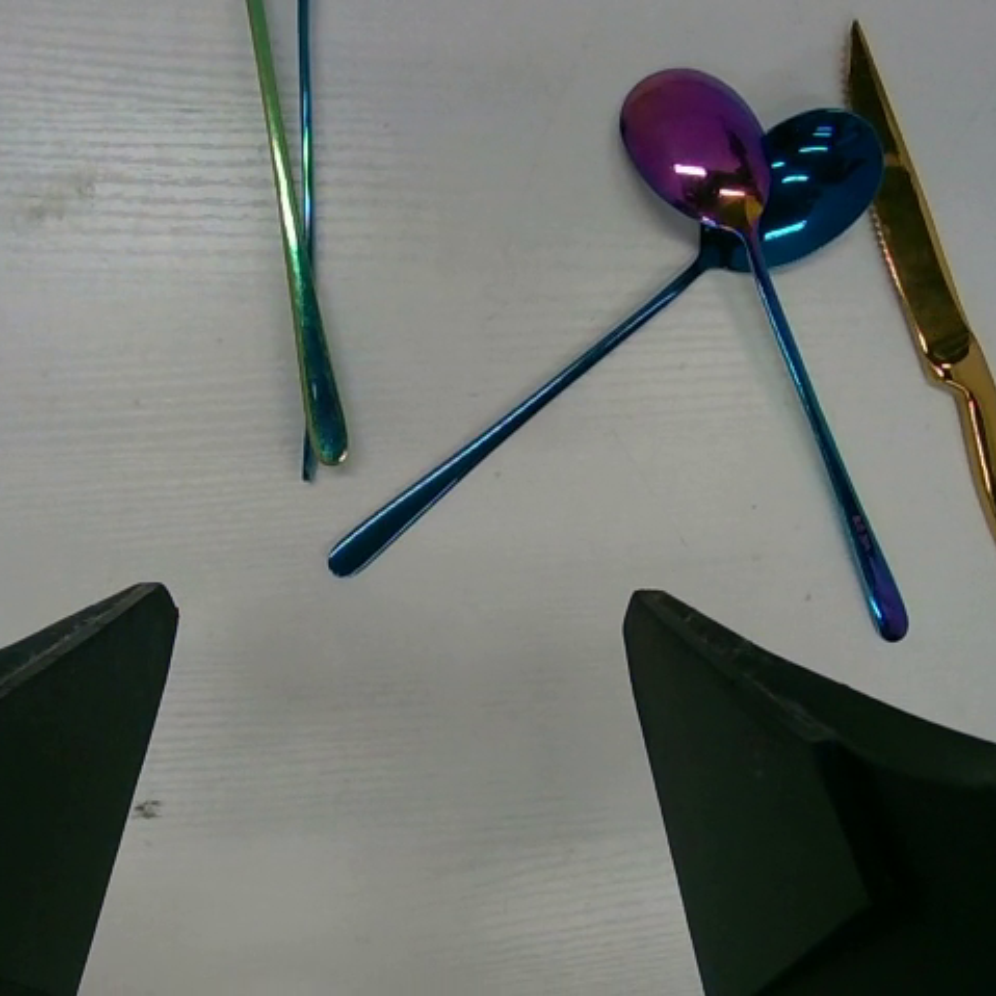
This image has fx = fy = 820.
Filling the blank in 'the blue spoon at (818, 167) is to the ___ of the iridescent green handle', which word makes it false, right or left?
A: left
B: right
A: left
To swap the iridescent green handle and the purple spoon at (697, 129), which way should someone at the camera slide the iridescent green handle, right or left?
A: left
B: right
B: right
